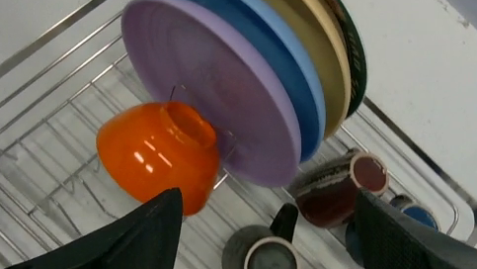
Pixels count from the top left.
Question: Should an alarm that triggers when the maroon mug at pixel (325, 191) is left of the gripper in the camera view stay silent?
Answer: yes

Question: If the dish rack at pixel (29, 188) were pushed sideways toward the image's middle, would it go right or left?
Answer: right

